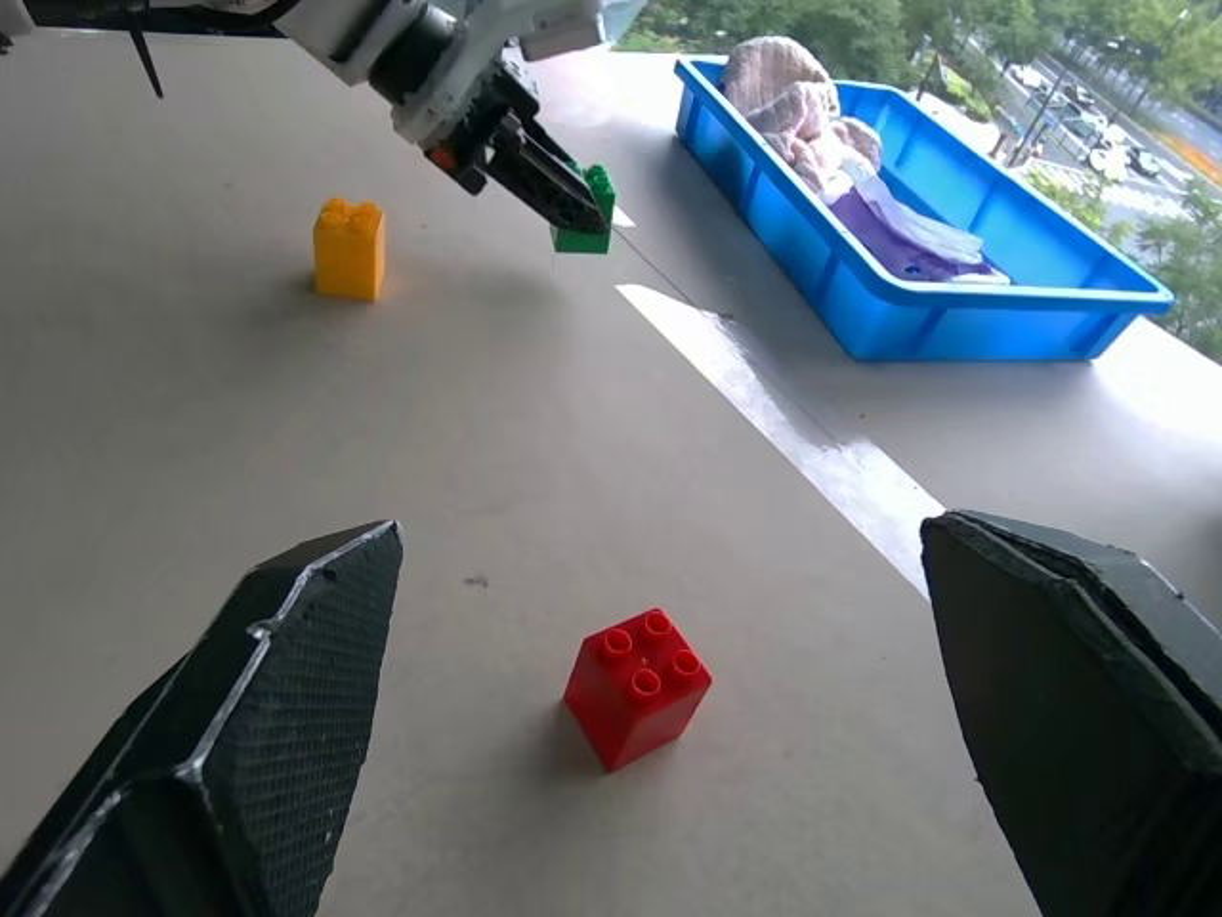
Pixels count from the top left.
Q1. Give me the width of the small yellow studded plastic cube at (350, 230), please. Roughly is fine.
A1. 3 centimetres

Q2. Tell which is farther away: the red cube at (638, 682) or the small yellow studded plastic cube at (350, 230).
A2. the small yellow studded plastic cube

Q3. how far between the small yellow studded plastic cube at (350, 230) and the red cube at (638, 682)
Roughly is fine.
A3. 27 centimetres

